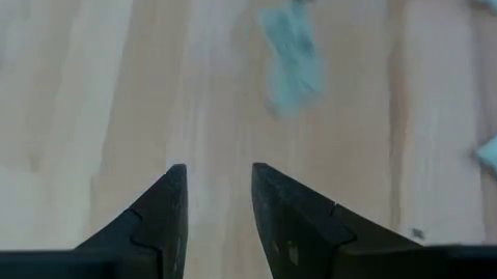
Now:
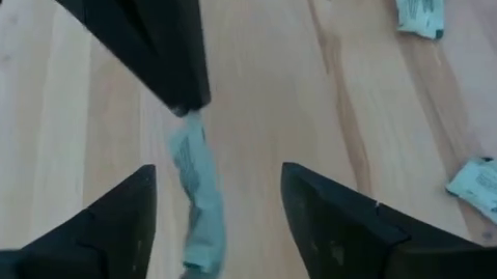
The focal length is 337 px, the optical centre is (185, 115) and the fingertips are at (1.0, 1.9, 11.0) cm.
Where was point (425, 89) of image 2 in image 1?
[483, 61]
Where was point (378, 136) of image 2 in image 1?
[423, 94]
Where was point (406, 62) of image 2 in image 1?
[471, 31]
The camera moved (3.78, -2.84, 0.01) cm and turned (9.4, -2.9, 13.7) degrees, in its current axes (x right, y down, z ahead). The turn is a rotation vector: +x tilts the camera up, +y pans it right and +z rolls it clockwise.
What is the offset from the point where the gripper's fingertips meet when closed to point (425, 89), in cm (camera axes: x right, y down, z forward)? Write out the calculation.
Same point in image 1: (483, 61)
Lens distortion: small
With the camera's turn undone = (483, 61) rotated by (-9.4, 2.9, -13.7) degrees = (489, 43)
Parallax in x = 489 - 425 = 64 px
Pixels from centre = 489 - 185 = 304 px
Depth = (focal length * move right - pixels from centre * move ahead) / parallax = (337 * 3.78 - 304 * 0.01) / 64 = (1273.86 - 3.04) / 64 = 1270.82 / 64 = 19.9 cm
Right of the camera ≈ 14.4 cm
Down from the camera ≈ -1.6 cm
From the fingertips = (right, down, depth) - fingertips = (14.4, -1.6, 19.9) - (1.0, 1.9, 11.0) = (13.4, -3.5, 8.9) cm
Is that point where the fingertips would close? no
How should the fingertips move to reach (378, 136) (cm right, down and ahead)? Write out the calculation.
Same point in image 1: (423, 94)
Lens distortion: small
With the camera's turn undone = (423, 94) rotated by (-9.4, 2.9, -13.7) degrees = (441, 90)
Parallax in x = 441 - 378 = 63 px
Pixels from centre = 441 - 185 = 256 px
Depth = (focal length * move right - pixels from centre * move ahead) / parallax = (337 * 3.78 - 256 * 0.01) / 63 = (1273.86 - 2.56) / 63 = 1271.3 / 63 = 20.2 cm
Right of the camera = (x - centre x) * depth / focal length = (378 - 185) * 20.2 / 337 = 11.6 cm
Down from the camera = (y - centre y) * depth / focal length = (136 - 115) * 20.2 / 337 = 1.3 cm
From the fingertips = (right, down, depth) - fingertips = (11.6, 1.3, 20.2) - (1.0, 1.9, 11.0) = (10.6, -0.6, 9.2) cm
Is that point where the fingertips would close? no
